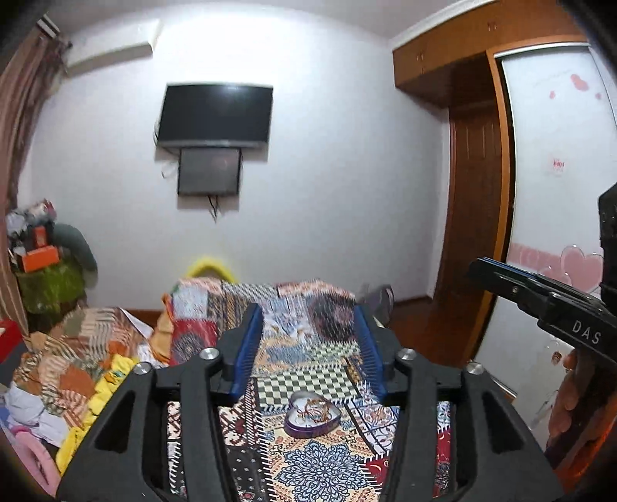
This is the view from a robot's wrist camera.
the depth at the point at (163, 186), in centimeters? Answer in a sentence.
The camera is separated from the point at (163, 186) by 126.4 centimeters.
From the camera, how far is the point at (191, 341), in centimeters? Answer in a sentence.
In camera coordinates, the point at (191, 341) has a depth of 62.3 centimeters.
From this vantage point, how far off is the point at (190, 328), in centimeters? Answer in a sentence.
The range from the camera to the point at (190, 328) is 64.8 centimeters.
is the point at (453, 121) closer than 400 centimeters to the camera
yep
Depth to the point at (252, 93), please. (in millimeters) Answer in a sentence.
The camera sees the point at (252, 93) at a depth of 1255 millimeters.
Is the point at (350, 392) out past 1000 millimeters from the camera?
nope
